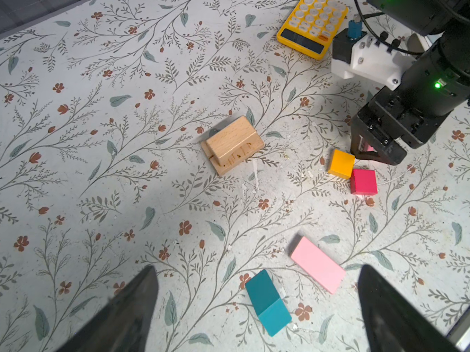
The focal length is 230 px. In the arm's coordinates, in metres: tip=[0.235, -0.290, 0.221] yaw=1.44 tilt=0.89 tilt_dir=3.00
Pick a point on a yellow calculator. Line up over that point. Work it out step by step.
Yellow calculator: at (311, 24)
Going straight down, the gripper lands at: (252, 265)
Error right in the image ≈ 0.101 m
Error up in the image ≈ 0.356 m
Image right, in the arm's axes = (cos(yaw), sin(yaw)) = (cos(1.44), sin(1.44)) = (0.130, 0.991)
Image up, in the arm's axes = (-sin(yaw), cos(yaw)) = (-0.991, 0.130)
Move = error right × image right + error up × image up = 0.101 × (0.130, 0.991) + 0.356 × (-0.991, 0.130) = (-0.340, 0.146) m
Target = tip + move = (0.235, -0.290) + (-0.340, 0.146) = (-0.105, -0.144) m
Distance to move = √((-0.340)² + 0.146²) = 0.370 m
Lined up before the move (within 0.02 m)? 0.370 ≥ 0.02, so no
